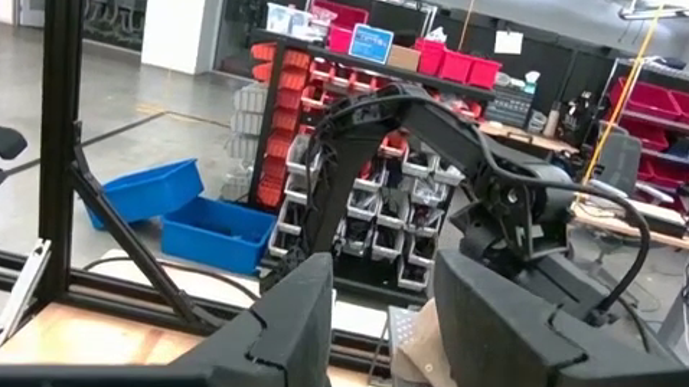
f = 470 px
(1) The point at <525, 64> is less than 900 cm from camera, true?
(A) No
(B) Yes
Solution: (B) Yes
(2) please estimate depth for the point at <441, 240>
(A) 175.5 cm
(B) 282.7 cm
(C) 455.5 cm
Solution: (B) 282.7 cm
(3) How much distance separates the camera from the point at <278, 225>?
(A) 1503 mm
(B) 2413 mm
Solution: (B) 2413 mm
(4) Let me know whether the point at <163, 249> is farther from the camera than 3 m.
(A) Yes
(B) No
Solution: (B) No
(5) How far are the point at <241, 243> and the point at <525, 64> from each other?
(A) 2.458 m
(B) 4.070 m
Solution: (B) 4.070 m
